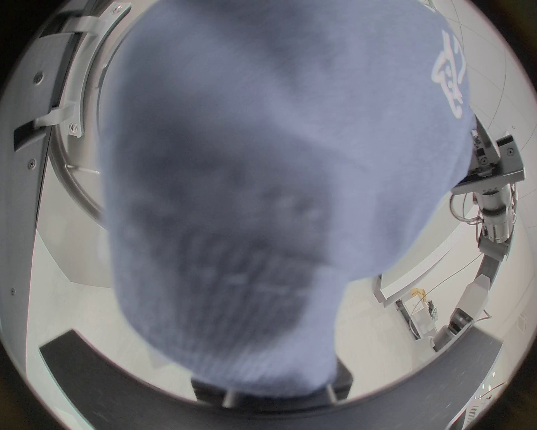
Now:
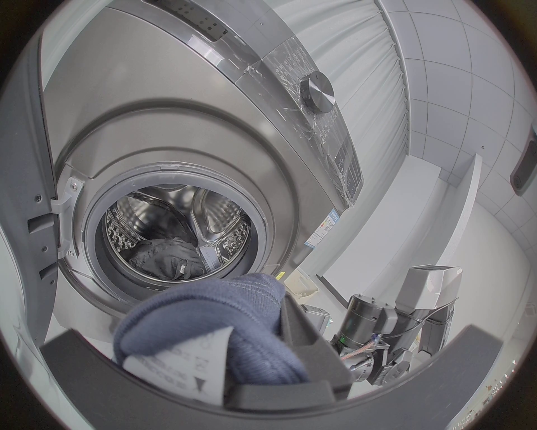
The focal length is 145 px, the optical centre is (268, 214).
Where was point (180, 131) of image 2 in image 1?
out of view
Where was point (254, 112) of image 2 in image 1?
out of view
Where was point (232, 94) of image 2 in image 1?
out of view
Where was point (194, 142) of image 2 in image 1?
out of view
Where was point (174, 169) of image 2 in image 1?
out of view
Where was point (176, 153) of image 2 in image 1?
out of view
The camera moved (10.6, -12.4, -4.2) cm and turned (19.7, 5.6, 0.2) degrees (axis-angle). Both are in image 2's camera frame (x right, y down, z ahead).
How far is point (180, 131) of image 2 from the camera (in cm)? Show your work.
Same point in image 1: out of view, so can't triangulate
Depth by eye ≈ 13.0 cm
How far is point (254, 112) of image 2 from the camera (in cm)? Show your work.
Same point in image 1: out of view, so can't triangulate
Depth by eye ≈ 14.5 cm
